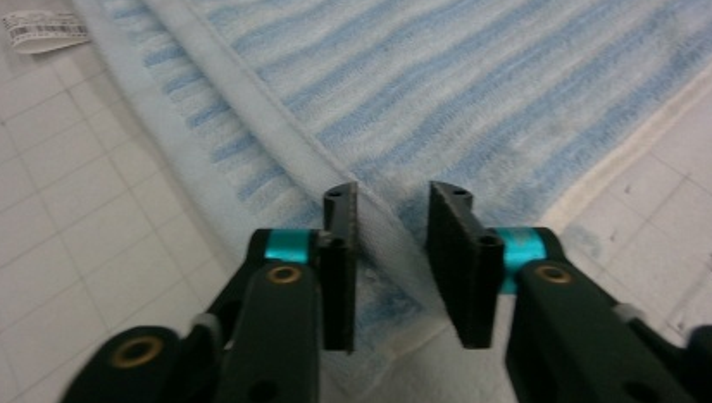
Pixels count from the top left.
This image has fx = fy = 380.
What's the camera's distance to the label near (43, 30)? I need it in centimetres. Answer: 15.9
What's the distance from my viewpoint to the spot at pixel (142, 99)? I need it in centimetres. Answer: 13.9
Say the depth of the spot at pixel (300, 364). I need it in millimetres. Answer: 46
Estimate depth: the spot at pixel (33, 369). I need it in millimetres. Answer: 98
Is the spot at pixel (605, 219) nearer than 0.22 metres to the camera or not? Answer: yes
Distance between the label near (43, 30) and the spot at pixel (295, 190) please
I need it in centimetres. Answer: 14.5
